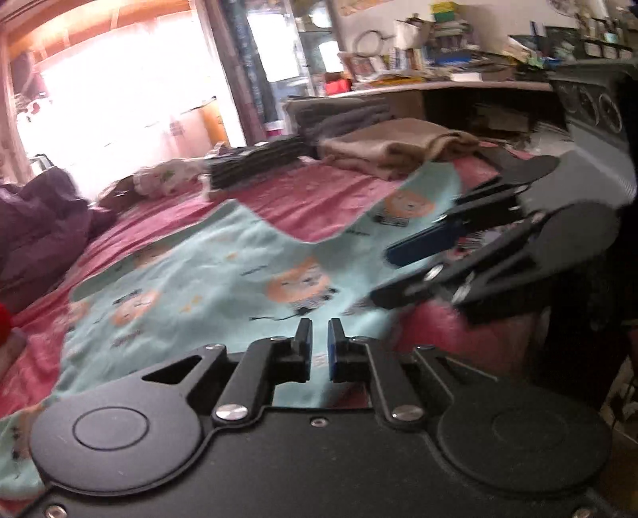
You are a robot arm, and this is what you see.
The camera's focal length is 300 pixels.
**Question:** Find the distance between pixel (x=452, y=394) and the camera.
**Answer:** 61 millimetres

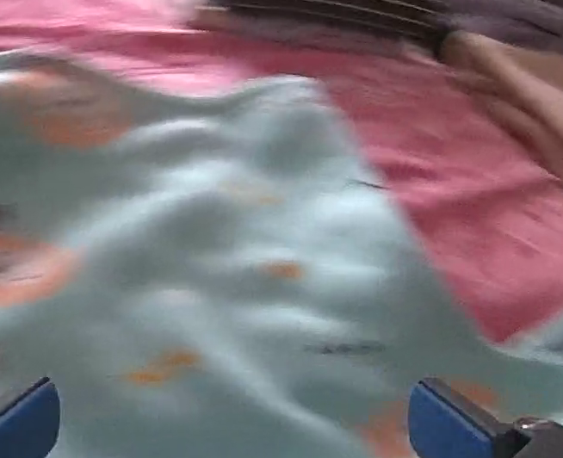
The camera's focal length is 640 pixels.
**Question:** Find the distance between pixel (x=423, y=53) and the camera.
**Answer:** 619 millimetres

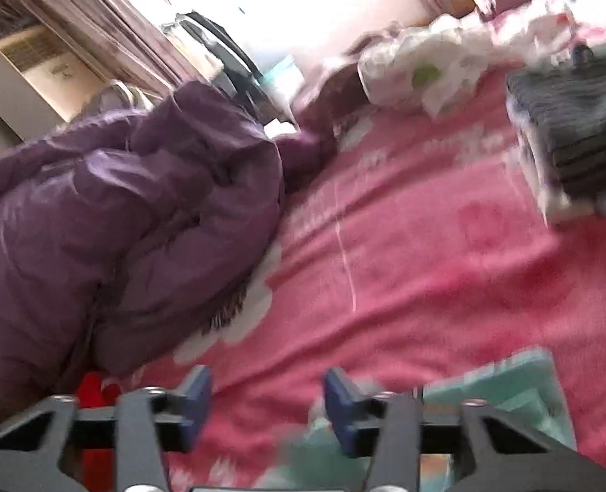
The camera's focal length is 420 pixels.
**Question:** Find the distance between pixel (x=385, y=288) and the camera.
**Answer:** 392 millimetres

